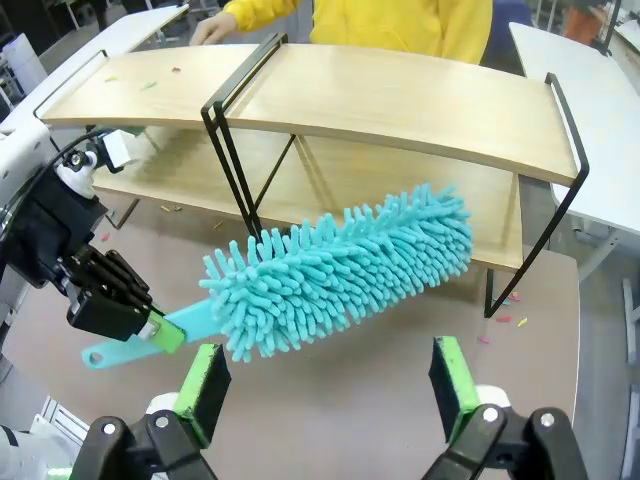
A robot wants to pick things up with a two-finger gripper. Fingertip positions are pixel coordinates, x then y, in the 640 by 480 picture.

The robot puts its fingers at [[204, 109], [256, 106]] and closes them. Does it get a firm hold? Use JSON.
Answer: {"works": false, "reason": "off_balance"}

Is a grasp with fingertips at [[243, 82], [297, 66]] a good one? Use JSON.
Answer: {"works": false, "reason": "finger_hits_object"}

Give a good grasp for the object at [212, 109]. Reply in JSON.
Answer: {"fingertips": [[224, 77], [272, 75]]}

